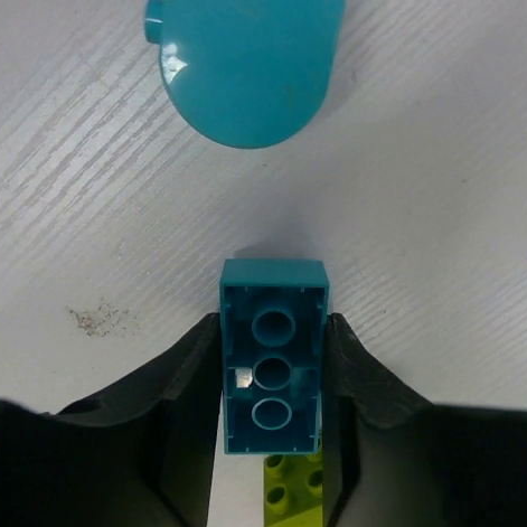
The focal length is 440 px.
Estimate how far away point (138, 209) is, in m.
0.135
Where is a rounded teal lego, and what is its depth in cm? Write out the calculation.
Pixel: (245, 64)
Endpoints: (161, 74), (329, 74)
Span in the image = 329 − 161 = 168 px
Real span ≈ 3.7 cm
Distance from the camera = focal length × real span ÷ span in the image = 440 × 3.7 ÷ 168 = 9.7 cm
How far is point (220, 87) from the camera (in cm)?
9.6
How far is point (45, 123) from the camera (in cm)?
12.5
